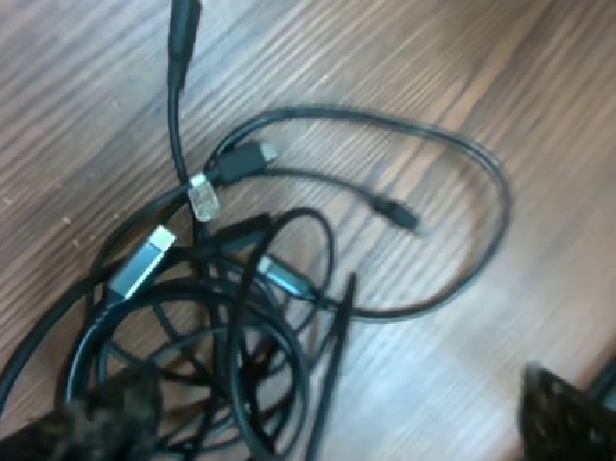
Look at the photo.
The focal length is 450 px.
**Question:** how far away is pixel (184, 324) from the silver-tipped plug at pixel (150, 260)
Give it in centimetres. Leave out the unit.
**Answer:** 4.7

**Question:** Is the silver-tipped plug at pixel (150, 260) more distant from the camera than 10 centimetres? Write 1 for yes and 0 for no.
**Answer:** 1

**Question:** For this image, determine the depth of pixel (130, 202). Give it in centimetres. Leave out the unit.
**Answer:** 20.6

